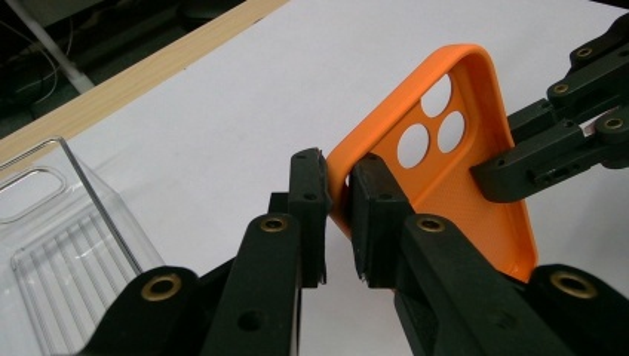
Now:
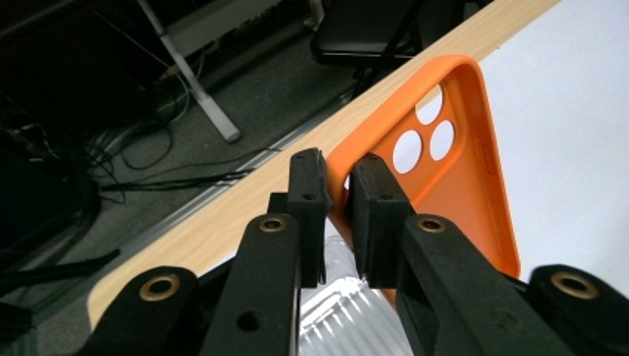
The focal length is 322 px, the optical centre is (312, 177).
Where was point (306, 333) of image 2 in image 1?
[52, 250]
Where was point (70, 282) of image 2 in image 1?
out of view
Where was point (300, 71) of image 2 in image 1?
hidden
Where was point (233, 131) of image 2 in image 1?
hidden
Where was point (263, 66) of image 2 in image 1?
[148, 43]
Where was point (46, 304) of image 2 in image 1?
out of view
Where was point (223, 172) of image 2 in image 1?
hidden
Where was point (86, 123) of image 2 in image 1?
out of view
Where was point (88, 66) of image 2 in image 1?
out of view
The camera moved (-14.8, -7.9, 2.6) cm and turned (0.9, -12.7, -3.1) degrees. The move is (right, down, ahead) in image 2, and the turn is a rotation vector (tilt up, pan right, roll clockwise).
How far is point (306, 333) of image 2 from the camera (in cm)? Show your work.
In image 1: (52, 250)
Lens distortion: small
With the camera's turn undone = (52, 250) rotated by (-0.9, 12.7, 3.1) degrees = (150, 235)
Disparity in x = 150 − 306 = -156 px
Pixels from centre = 150 − 312 = -162 px
Depth = (focal length × move right − pixels from centre × move ahead) ÷ disparity = (322 × (-14.8) − (-162) × 2.6) ÷ (-156) = (-4765.6 − (-421.2)) ÷ (-156) = -4344.4 ÷ (-156) = 27.8 cm
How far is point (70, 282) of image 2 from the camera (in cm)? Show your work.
In image 1: out of view, so can't triangulate
Depth by eye ≈ 120.6 cm
